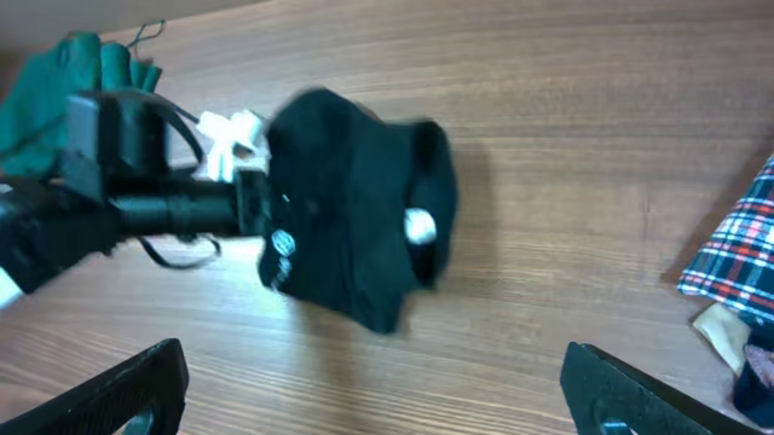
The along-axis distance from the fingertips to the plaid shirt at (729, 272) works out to 194 millimeters.
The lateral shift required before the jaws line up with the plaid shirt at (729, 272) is 276 millimeters to the right.
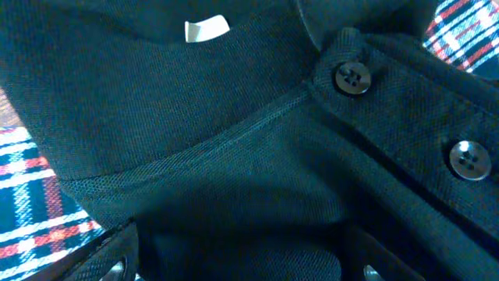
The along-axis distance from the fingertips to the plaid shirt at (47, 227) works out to 14 millimeters.
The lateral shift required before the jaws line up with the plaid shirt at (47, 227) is 90 millimeters to the left.
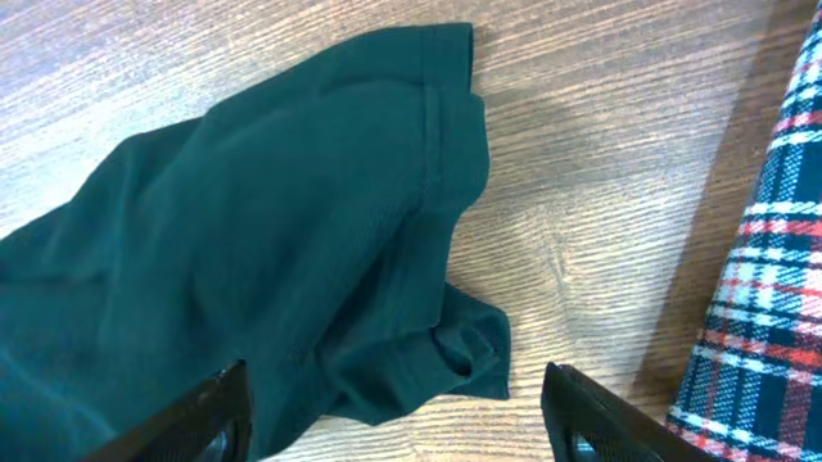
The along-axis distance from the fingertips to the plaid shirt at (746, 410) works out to 24 millimeters.
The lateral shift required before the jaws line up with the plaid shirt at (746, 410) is 107 millimeters to the right.
